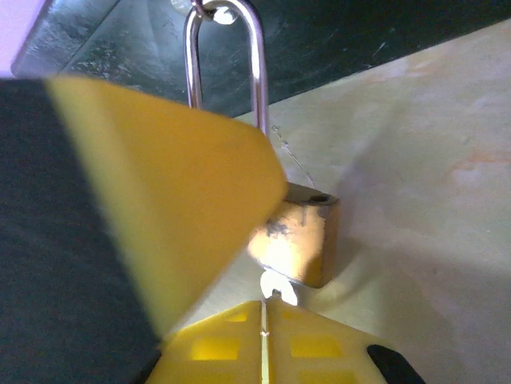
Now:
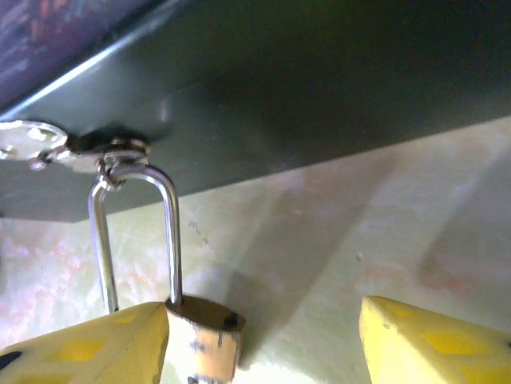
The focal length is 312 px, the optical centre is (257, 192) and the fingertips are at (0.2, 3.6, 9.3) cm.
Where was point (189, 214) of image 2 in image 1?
[273, 118]
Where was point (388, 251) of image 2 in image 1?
[506, 131]
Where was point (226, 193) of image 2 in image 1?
[314, 94]
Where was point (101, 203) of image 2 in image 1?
[194, 35]
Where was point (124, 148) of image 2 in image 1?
out of view
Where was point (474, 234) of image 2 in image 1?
out of view
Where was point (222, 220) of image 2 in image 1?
[306, 120]
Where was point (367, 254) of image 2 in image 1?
[476, 135]
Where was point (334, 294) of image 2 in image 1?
[424, 184]
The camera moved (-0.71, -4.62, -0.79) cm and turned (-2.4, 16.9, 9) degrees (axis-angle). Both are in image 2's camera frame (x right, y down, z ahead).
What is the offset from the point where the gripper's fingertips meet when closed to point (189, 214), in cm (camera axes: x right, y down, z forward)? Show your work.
In image 1: (273, 118)
Lens distortion: small
Without the rotation = (273, 118) rotated by (2.4, -16.9, -9) degrees = (166, 107)
Shift in y = 107 − 214 = -107 px
Pixels from centre = 107 − 192 = -85 px
Depth = (focal length × move down − pixels from centre × move ahead) / shift = (312 × (-4.62) − (-85) × (-0.79)) / (-107) = (-1441.44 − 67.15) / (-107) = -1508.59 / (-107) = 14.1 cm
Right of the camera = (x − centre x) × depth / focal length = (189 − 257) × 14.1 / 312 = -3.1 cm
Down from the camera = (y − centre y) × depth / focal length = (214 − 192) × 14.1 / 312 = 1.0 cm
From the fingertips = (right, down, depth) − fingertips = (-3.1, 1.0, 14.1) − (0.2, 3.6, 9.3) = (-3.3, -2.6, 4.8) cm
Is that point where the fingertips would close? no
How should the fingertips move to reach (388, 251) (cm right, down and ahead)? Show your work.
In image 1: (506, 131)
Lens distortion: small
Without the rotation = (506, 131) rotated by (2.4, -16.9, -9) degrees = (372, 102)
Shift in y = 102 − 251 = -149 px
Pixels from centre = 102 − 192 = -90 px
Depth = (focal length × move down − pixels from centre × move ahead) / shift = (312 × (-4.62) − (-90) × (-0.79)) / (-149) = (-1441.44 − 71.1) / (-149) = -1512.54 / (-149) = 10.2 cm
Right of the camera = (x − centre x) × depth / focal length = (388 − 257) × 10.2 / 312 = 4.3 cm
Down from the camera = (y − centre y) × depth / focal length = (251 − 192) × 10.2 / 312 = 1.9 cm
From the fingertips = (right, down, depth) − fingertips = (4.3, 1.9, 10.2) − (0.2, 3.6, 9.3) = (4.1, -1.7, 0.9) cm
Is that point where the fingertips would close? maybe
